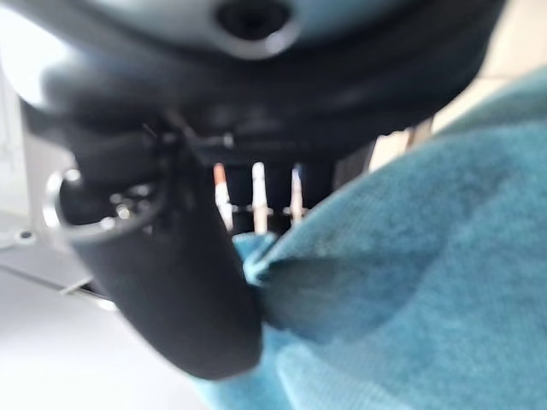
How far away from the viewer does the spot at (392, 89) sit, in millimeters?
That's 48 millimeters.
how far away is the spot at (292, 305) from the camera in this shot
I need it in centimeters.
It's about 7.5 centimeters away.
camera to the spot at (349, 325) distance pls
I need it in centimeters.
About 7.0 centimeters from the camera.
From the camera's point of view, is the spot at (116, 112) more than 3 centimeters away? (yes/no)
Yes.
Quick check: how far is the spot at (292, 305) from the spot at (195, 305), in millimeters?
My estimate is 28 millimeters.
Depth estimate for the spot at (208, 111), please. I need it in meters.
Depth: 0.048 meters.
